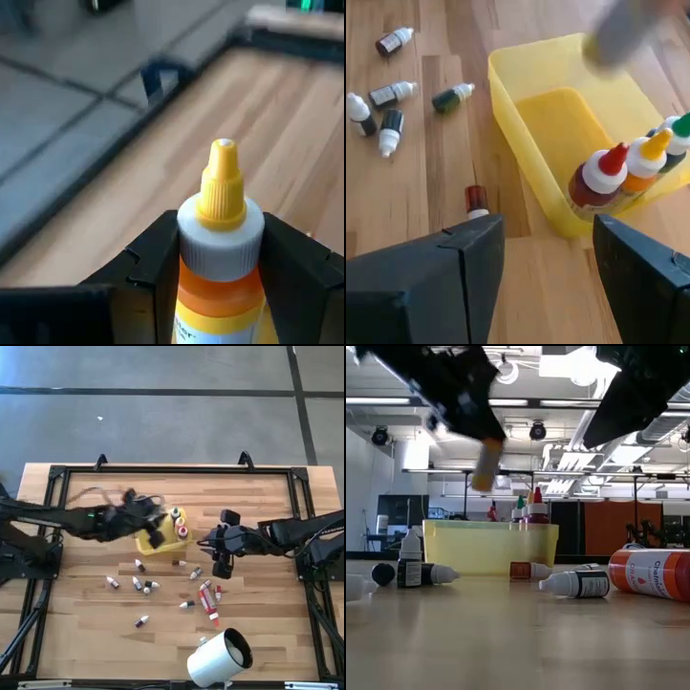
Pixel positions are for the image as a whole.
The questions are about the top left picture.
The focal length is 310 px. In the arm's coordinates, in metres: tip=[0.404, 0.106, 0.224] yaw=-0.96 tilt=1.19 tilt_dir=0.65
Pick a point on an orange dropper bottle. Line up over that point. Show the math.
Orange dropper bottle: at (219, 229)
Going straight down, the gripper lands at: (224, 228)
Offset right in the image ≈ -0.002 m
Offset up in the image ≈ -0.015 m
Image right, in the arm's axes = (cos(yaw), sin(yaw)) = (cos(-0.96), sin(-0.96)) = (0.574, -0.819)
Image up, in the arm's axes = (-sin(yaw), cos(yaw)) = (0.819, 0.574)
Move = offset right × image right + offset up × image up = -0.002 × (0.574, -0.819) + (-0.015) × (0.819, 0.574) = (-0.013, -0.007) m
Target = tip + move = (0.404, 0.106) + (-0.013, -0.007) = (0.391, 0.099) m
Distance to move = √((-0.013)² + (-0.007)²) = 0.015 m
Already lined up (within 0.02 m)? 0.015 < 0.02, so yes
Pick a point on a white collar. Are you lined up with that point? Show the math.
White collar: at (217, 250)
Going straight down, the gripper lands at: (224, 228)
Offset right in the image ≈ -0.003 m
Offset up in the image ≈ -0.020 m
Image right, in the arm's axes = (cos(yaw), sin(yaw)) = (cos(-0.96), sin(-0.96)) = (0.574, -0.819)
Image up, in the arm's axes = (-sin(yaw), cos(yaw)) = (0.819, 0.574)
Move = offset right × image right + offset up × image up = -0.003 × (0.574, -0.819) + (-0.020) × (0.819, 0.574) = (-0.018, -0.009) m
Target = tip + move = (0.404, 0.106) + (-0.018, -0.009) = (0.386, 0.097) m
Distance to move = √((-0.018)² + (-0.009)²) = 0.02012 m
Lined up (within 0.02 m)? 0.02012 ≥ 0.02, so no
